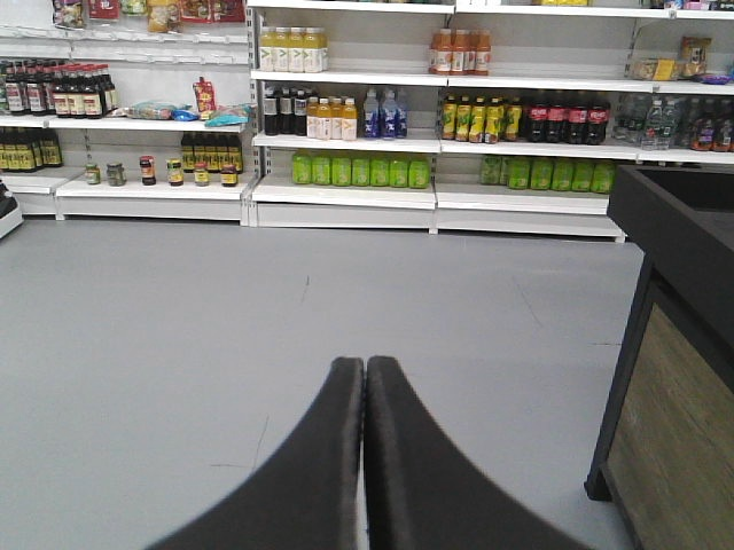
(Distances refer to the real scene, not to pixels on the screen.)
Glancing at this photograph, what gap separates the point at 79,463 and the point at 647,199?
1345mm

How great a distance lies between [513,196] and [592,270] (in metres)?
0.60

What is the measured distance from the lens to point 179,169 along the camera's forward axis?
286.4 cm

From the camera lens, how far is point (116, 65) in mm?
2960

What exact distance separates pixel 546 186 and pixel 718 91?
0.83 meters

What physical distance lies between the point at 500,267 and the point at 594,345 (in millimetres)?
638

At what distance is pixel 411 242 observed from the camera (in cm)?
270.0

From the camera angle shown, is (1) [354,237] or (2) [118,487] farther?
(1) [354,237]

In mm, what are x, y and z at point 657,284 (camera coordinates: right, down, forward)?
(537, 51, 1033)

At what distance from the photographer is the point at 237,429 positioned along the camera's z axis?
1.48 m

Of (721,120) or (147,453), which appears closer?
(147,453)

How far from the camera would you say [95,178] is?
288.6 cm

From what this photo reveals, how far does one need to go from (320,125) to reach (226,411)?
1.57 m

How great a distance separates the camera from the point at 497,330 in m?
1.97

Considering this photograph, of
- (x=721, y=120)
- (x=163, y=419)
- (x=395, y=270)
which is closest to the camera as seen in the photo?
(x=163, y=419)

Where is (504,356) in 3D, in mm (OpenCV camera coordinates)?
(456, 323, 1823)

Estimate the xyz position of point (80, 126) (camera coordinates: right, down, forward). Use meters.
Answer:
(-1.335, -0.620, 2.723)

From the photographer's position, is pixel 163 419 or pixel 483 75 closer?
pixel 163 419

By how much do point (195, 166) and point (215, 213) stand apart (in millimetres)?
277

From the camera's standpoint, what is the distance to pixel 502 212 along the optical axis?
2.75 metres

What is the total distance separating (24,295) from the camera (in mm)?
2114

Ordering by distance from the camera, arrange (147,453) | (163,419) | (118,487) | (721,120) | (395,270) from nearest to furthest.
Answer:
(118,487) → (147,453) → (163,419) → (395,270) → (721,120)

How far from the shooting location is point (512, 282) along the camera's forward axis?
7.665ft
